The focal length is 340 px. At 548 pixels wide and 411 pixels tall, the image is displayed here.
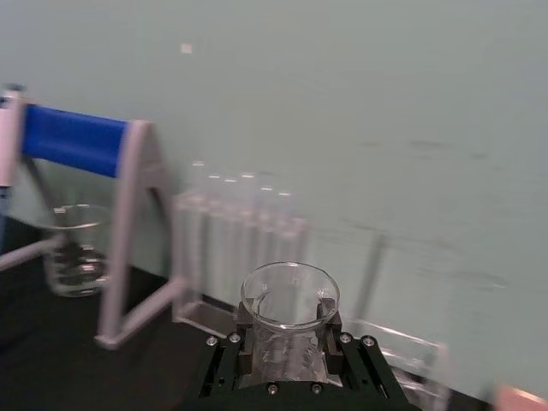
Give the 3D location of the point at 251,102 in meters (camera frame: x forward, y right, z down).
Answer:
(0.408, -0.025, -0.125)

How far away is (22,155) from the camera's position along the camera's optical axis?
461 millimetres

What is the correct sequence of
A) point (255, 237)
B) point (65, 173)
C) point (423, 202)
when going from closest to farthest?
point (423, 202), point (255, 237), point (65, 173)

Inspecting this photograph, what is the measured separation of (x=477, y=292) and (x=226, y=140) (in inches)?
13.45

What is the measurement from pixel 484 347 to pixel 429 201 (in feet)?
0.591

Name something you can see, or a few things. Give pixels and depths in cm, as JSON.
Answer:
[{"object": "lip", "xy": [288, 294], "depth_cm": 16.8}]

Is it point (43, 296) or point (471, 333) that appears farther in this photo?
point (43, 296)

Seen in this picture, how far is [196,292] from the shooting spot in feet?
1.613

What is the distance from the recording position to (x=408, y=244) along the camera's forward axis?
377 millimetres

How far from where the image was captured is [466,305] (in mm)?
369

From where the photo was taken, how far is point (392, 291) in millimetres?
402

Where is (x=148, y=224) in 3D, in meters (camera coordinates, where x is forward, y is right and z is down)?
(0.546, -0.200, 0.031)

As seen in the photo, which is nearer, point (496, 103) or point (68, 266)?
point (496, 103)

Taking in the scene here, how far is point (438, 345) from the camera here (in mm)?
389

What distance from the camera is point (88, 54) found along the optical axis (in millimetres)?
496

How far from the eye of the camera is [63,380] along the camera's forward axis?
1.200 ft

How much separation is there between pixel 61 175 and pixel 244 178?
430mm

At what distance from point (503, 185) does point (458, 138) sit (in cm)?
6.2
